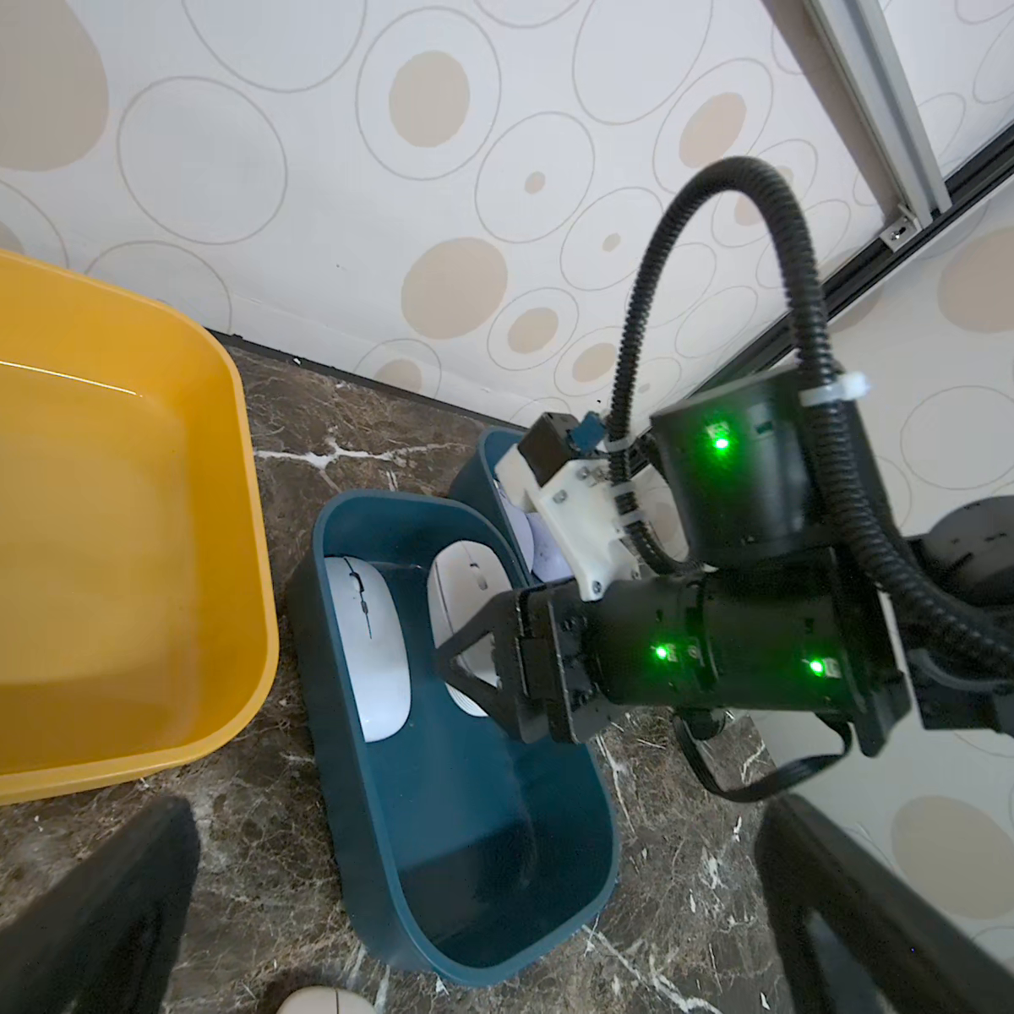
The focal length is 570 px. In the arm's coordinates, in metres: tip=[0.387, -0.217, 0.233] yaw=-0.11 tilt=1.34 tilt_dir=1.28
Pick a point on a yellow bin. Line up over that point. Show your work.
Yellow bin: pixel (19, 527)
Where the gripper would land: (115, 1006)
Offset right in the picture: about -0.115 m
Offset up in the picture: about 0.161 m
Picture right, in the arm's axes = (cos(yaw), sin(yaw)) = (cos(-0.11), sin(-0.11)) = (0.994, -0.110)
Picture up, in the arm's axes = (-sin(yaw), cos(yaw)) = (0.110, 0.994)
Move = offset right * picture right + offset up * picture up = -0.115 * (0.994, -0.110) + 0.161 * (0.110, 0.994) = (-0.097, 0.173) m
New position = tip + move = (0.387, -0.217) + (-0.097, 0.173) = (0.290, -0.044) m
Distance to move = sqrt((-0.097)^2 + 0.173^2) = 0.198 m
Lined up before the move (within 0.02 m)? 0.198 >= 0.02, so no
